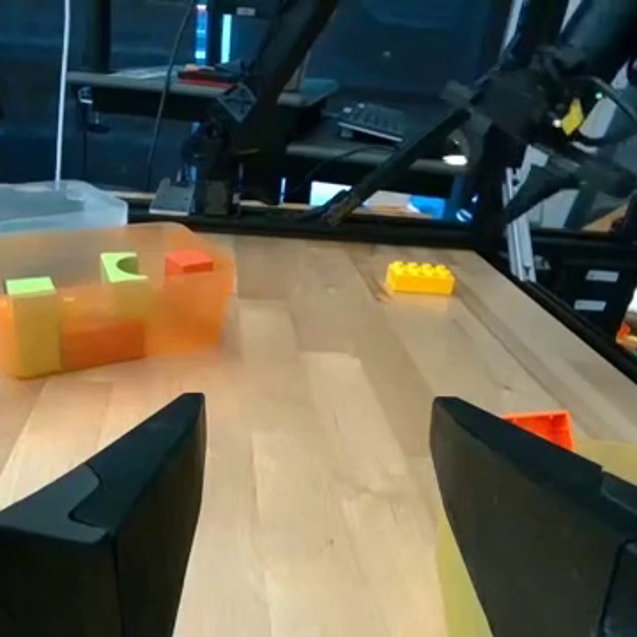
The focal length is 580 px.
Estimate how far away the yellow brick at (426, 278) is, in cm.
61.5
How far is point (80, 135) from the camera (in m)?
1.196
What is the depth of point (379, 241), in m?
0.763
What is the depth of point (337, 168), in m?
1.022
